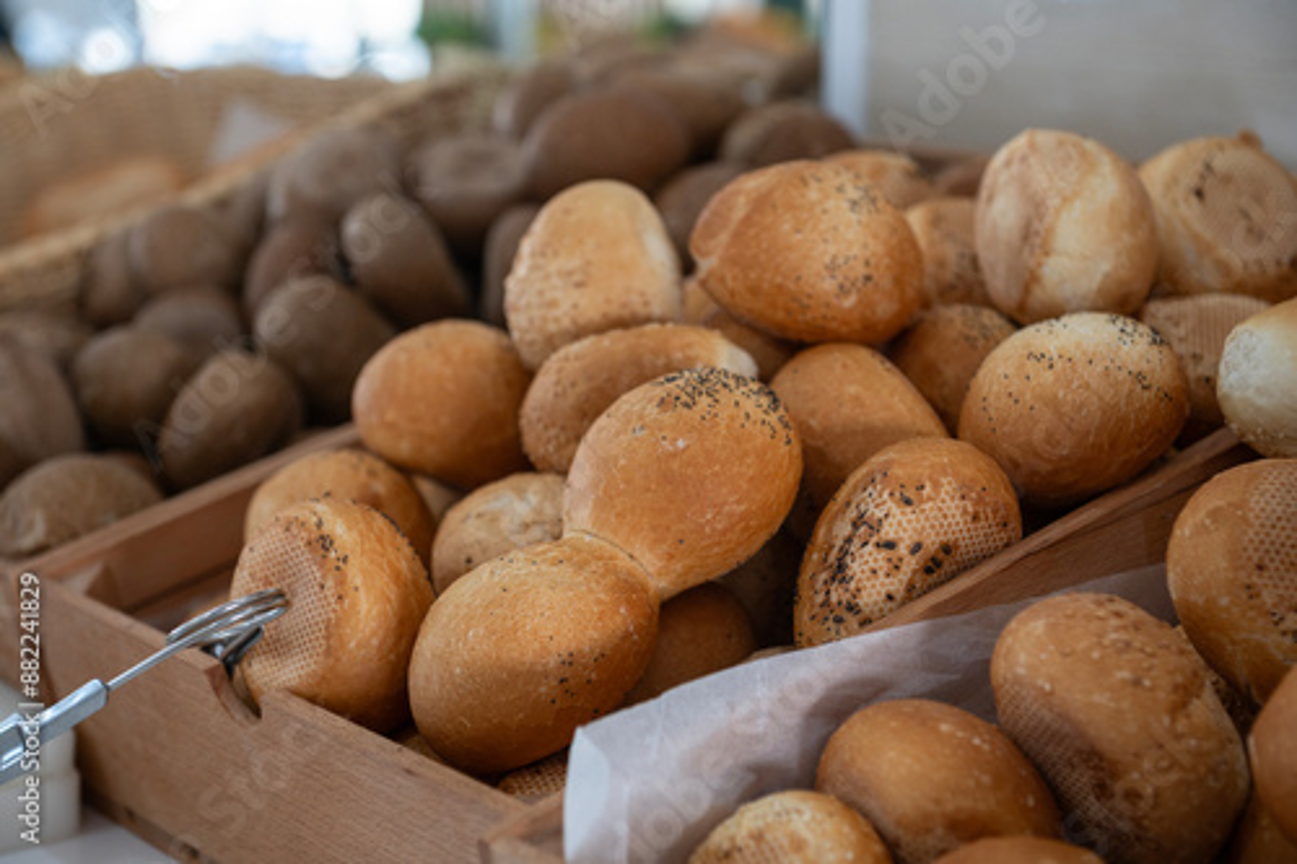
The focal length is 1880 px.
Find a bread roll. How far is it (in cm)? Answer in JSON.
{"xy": [530, 652], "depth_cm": 57.6}
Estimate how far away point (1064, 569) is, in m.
0.61
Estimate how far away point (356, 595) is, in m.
0.62
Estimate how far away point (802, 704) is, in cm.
56.5
